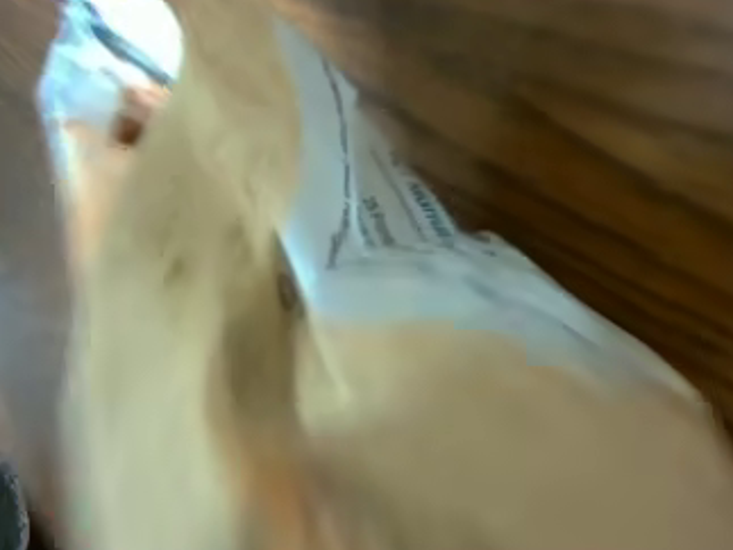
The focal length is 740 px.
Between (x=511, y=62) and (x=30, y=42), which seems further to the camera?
(x=30, y=42)

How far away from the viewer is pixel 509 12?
0.116 meters

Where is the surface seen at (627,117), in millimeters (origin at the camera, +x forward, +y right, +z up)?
(109, 39, 24)

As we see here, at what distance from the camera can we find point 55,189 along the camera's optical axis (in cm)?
26.6

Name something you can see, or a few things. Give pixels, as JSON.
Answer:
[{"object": "bag", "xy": [405, 389]}]

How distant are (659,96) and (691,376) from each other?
0.044 meters

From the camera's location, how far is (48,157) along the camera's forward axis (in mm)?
262

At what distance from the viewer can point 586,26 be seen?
108 mm

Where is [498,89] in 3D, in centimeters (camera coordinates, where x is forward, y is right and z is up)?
(12.3, 2.2, 3.1)

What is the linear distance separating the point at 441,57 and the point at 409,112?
0.043 feet

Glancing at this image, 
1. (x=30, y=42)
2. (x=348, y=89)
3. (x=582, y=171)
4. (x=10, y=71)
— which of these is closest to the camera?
(x=582, y=171)

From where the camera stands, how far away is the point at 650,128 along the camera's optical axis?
0.107 m

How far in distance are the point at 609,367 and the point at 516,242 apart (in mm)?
29

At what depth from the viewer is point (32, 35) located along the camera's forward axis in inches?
9.42

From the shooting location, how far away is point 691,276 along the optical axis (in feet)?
0.364

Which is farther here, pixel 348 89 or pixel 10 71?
pixel 10 71

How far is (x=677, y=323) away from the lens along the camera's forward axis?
115 mm
